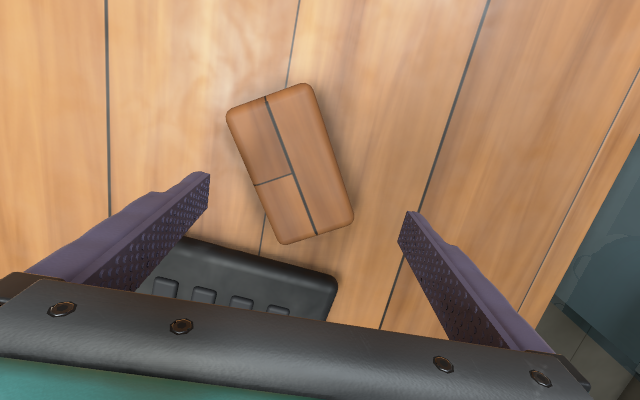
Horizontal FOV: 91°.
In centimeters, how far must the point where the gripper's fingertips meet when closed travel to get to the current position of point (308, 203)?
4.6

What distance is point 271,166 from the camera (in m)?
0.243

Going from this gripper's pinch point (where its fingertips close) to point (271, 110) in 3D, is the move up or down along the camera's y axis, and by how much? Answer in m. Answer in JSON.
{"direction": "up", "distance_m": 0.071}

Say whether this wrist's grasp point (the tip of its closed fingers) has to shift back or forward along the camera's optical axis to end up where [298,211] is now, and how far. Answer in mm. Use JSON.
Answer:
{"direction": "forward", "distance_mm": 48}

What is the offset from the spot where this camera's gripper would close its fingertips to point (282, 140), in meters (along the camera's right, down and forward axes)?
(-0.020, -0.051, 0.028)

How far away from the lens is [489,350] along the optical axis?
0.079m

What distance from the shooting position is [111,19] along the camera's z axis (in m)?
0.238

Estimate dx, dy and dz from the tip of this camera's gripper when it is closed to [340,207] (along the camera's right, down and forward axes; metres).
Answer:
(0.025, 0.000, 0.047)

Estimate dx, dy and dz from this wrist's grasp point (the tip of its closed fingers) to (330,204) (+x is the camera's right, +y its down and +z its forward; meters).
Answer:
(0.016, -0.002, 0.046)

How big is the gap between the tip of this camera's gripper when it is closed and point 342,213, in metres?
0.056

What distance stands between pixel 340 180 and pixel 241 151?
8.0 cm

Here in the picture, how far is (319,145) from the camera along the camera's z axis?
23.8 cm

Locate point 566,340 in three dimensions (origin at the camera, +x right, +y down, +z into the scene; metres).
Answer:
(1.102, 0.628, 1.410)

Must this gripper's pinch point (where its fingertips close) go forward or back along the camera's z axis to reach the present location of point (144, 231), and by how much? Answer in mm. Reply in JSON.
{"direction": "back", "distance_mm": 87}

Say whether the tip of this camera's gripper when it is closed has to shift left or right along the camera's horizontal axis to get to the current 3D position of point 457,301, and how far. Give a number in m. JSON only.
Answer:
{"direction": "right", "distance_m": 0.066}

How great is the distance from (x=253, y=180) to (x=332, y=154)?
0.065 metres

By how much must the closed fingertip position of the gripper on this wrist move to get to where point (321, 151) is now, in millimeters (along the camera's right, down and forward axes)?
(9, -43, 32)

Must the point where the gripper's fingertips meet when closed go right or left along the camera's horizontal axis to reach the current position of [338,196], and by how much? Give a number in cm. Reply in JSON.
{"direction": "right", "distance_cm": 2.3}

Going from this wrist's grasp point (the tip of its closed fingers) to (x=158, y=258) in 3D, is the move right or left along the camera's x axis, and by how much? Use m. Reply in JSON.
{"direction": "left", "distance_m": 0.064}

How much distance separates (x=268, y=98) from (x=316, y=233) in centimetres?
11.3
